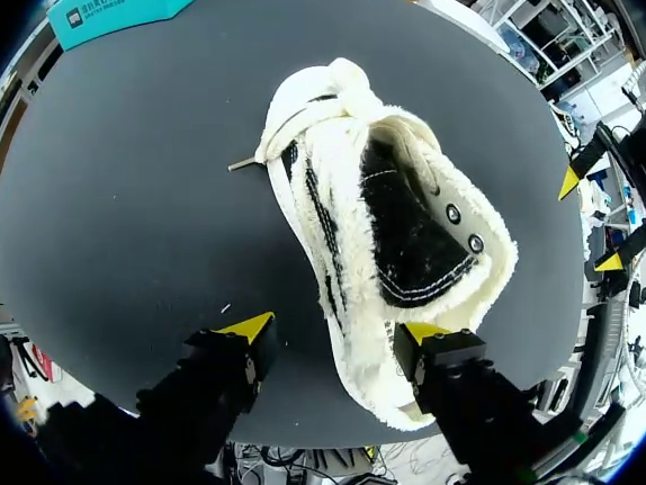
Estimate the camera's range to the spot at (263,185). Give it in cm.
16.6 cm
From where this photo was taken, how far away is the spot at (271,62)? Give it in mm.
182 mm
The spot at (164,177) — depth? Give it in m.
0.151 m
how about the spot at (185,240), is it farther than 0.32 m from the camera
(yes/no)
no
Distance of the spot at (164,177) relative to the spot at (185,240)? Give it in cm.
5.5 cm
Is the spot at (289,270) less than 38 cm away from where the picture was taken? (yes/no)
yes
